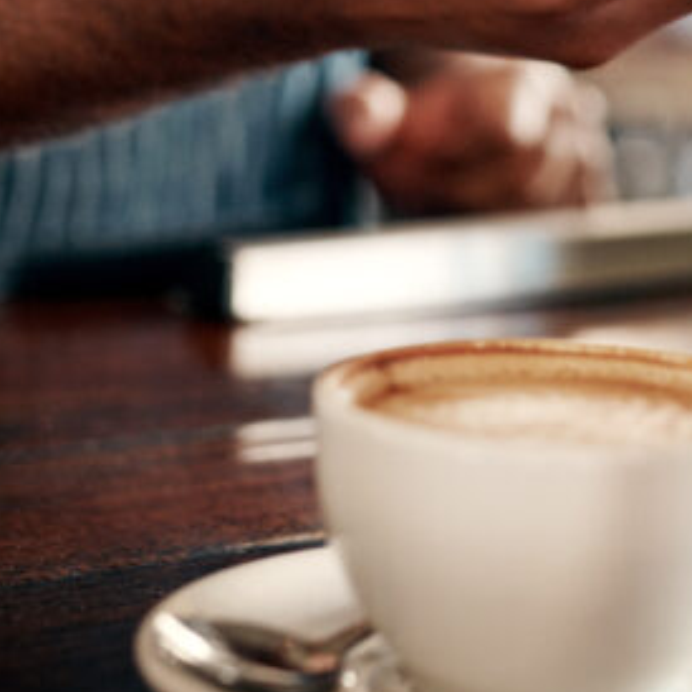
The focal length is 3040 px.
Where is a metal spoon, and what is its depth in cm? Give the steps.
Pixel: (258, 655)
Opposite edges: (155, 642), (342, 665)
Size in pixels = √((342 − 155)² + (665 − 642)²) = 188 px
Actual size ≈ 3.9 cm
Depth = focal length × actual size ÷ size in pixels = 3040 × 3.9 ÷ 188 = 63.1 cm
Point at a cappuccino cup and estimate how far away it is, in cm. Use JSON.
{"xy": [556, 516], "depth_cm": 59.7}
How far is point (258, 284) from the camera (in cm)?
98.2
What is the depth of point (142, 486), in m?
0.794
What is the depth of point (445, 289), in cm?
101.6
